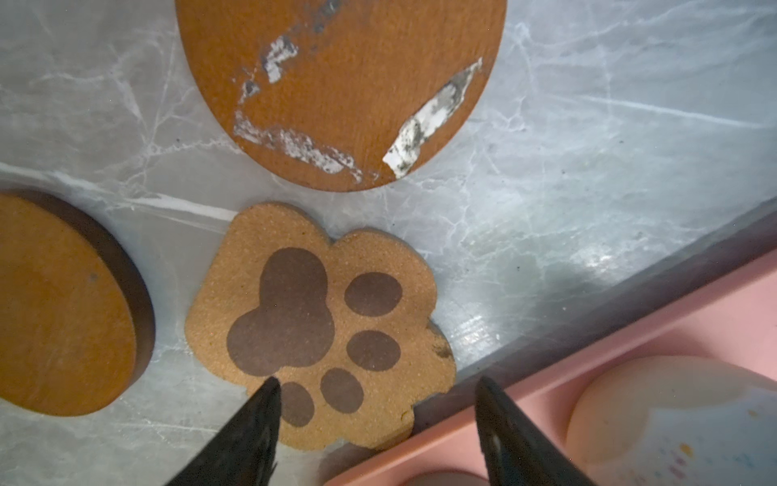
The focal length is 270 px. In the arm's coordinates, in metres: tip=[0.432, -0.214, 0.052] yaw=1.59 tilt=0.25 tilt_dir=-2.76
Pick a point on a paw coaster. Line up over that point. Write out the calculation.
Paw coaster: pixel (320, 320)
Where the gripper would land: (382, 340)
Error right in the image: about -0.028 m
Error up in the image: about 0.009 m
Image right, in the arm's axes = (cos(yaw), sin(yaw)) = (cos(1.59), sin(1.59)) = (-0.019, 1.000)
Image up, in the arm's axes = (-sin(yaw), cos(yaw)) = (-1.000, -0.019)
Move = error right * image right + error up * image up = -0.028 * (-0.019, 1.000) + 0.009 * (-1.000, -0.019) = (-0.008, -0.028) m
Goal = tip + move = (0.432, -0.214) + (-0.008, -0.028) = (0.424, -0.242) m
Length of the move = sqrt((-0.008)^2 + (-0.028)^2) = 0.029 m
Lined up before the move (within 0.02 m)? 0.029 >= 0.02, so no
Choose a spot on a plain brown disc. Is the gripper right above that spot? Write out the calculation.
Plain brown disc: pixel (63, 303)
Where the gripper would land: (382, 340)
Error right in the image: about -0.146 m
Error up in the image: about 0.016 m
Image right, in the arm's axes = (cos(yaw), sin(yaw)) = (cos(1.59), sin(1.59)) = (-0.019, 1.000)
Image up, in the arm's axes = (-sin(yaw), cos(yaw)) = (-1.000, -0.019)
Move = error right * image right + error up * image up = -0.146 * (-0.019, 1.000) + 0.016 * (-1.000, -0.019) = (-0.013, -0.146) m
Goal = tip + move = (0.432, -0.214) + (-0.013, -0.146) = (0.419, -0.360) m
Length of the move = sqrt((-0.013)^2 + (-0.146)^2) = 0.147 m
Lined up (within 0.02 m)? 0.147 >= 0.02, so no
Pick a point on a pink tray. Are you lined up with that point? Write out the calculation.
Pink tray: pixel (630, 336)
Where the gripper would land: (382, 340)
Error right in the image: about 0.099 m
Error up in the image: about 0.011 m
Image right, in the arm's axes = (cos(yaw), sin(yaw)) = (cos(1.59), sin(1.59)) = (-0.019, 1.000)
Image up, in the arm's axes = (-sin(yaw), cos(yaw)) = (-1.000, -0.019)
Move = error right * image right + error up * image up = 0.099 * (-0.019, 1.000) + 0.011 * (-1.000, -0.019) = (-0.013, 0.099) m
Goal = tip + move = (0.432, -0.214) + (-0.013, 0.099) = (0.419, -0.115) m
Length of the move = sqrt((-0.013)^2 + 0.099^2) = 0.100 m
Lined up (within 0.02 m)? 0.100 >= 0.02, so no
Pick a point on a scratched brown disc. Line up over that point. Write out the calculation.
Scratched brown disc: pixel (336, 84)
Where the gripper would land: (382, 340)
Error right in the image: about -0.015 m
Error up in the image: about 0.098 m
Image right, in the arm's axes = (cos(yaw), sin(yaw)) = (cos(1.59), sin(1.59)) = (-0.019, 1.000)
Image up, in the arm's axes = (-sin(yaw), cos(yaw)) = (-1.000, -0.019)
Move = error right * image right + error up * image up = -0.015 * (-0.019, 1.000) + 0.098 * (-1.000, -0.019) = (-0.098, -0.017) m
Goal = tip + move = (0.432, -0.214) + (-0.098, -0.017) = (0.334, -0.231) m
Length of the move = sqrt((-0.098)^2 + (-0.017)^2) = 0.099 m
Lined up before the move (within 0.02 m)? 0.099 >= 0.02, so no
